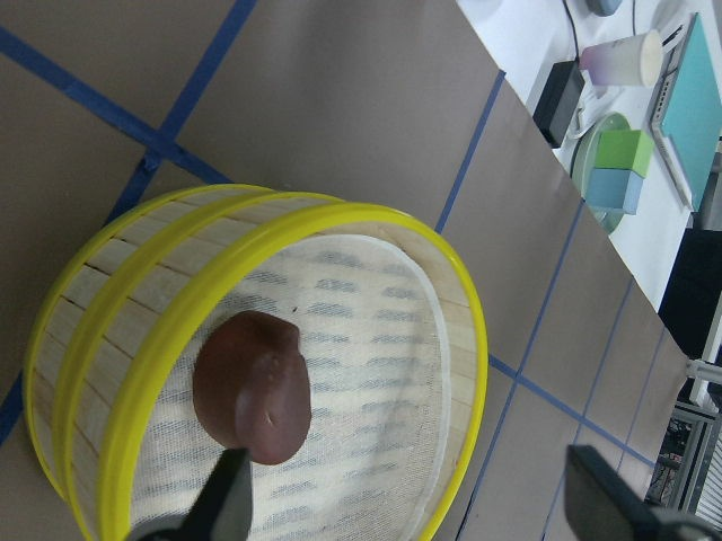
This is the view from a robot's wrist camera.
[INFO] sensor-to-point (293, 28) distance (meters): 0.328
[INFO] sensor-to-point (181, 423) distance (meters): 0.222
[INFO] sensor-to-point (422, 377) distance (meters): 0.334
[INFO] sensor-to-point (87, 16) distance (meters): 0.250
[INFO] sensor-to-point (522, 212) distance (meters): 0.554
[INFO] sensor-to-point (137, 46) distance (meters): 0.267
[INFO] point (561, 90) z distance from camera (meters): 0.681
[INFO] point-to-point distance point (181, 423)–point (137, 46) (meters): 0.190
